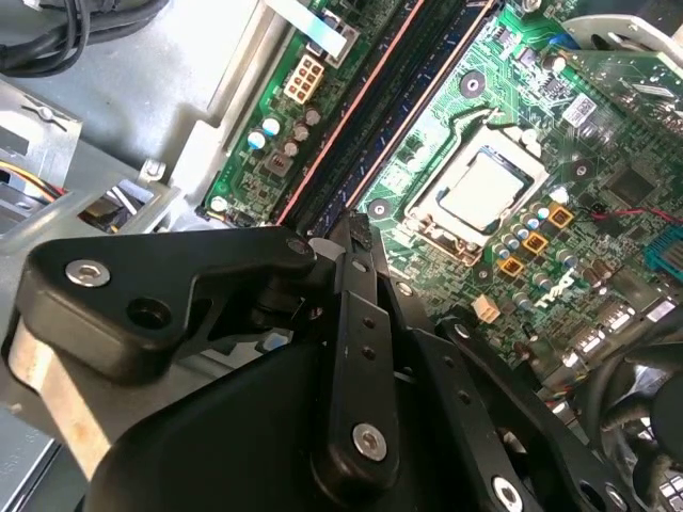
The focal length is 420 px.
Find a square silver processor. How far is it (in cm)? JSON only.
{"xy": [489, 176], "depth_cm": 21.4}
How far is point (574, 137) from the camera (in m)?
0.21
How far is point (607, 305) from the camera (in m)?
0.26
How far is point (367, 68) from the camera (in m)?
0.18
